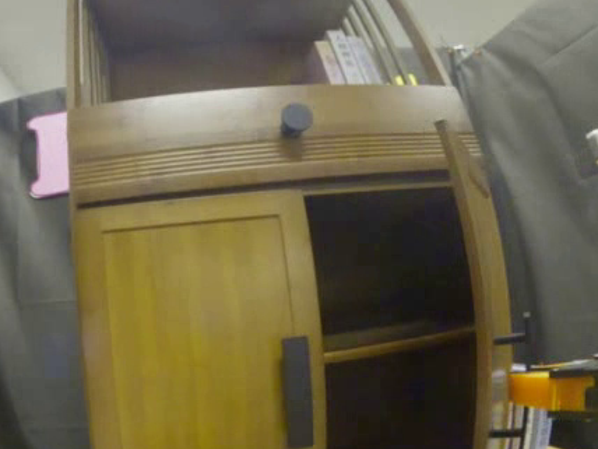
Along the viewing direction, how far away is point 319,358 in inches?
20.9 inches
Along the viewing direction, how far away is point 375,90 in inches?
24.7 inches
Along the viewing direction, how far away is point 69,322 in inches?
40.9 inches
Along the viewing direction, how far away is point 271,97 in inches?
23.7 inches
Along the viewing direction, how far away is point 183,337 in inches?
19.7 inches
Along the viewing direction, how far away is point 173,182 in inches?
21.3 inches
